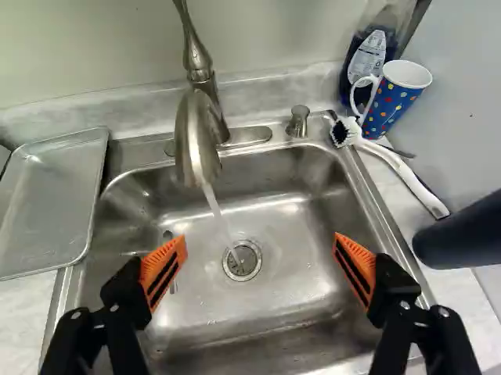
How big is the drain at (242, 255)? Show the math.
Real size ≈ 11.1 cm
Edges: (242, 240), (242, 280)
Size in the image = 280 - 240 = 40 px
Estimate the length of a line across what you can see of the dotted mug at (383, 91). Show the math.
Real size ≈ 10.5 cm
Edges: (366, 76), (405, 111)
Size in the image = √((405 - 366)² + (111 - 76)²) = 52 px
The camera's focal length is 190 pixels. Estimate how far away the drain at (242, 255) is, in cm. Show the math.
Distance from the camera = focal length · real size / size in the image = 190 · 11.1 / 40 = 52.7 cm
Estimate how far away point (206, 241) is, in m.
0.556
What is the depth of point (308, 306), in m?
0.467
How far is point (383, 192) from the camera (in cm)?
38.5
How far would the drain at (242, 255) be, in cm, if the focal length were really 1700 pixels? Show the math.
Distance from the camera = focal length · real size / size in the image = 1700 · 11.1 / 40 = 471.8 cm
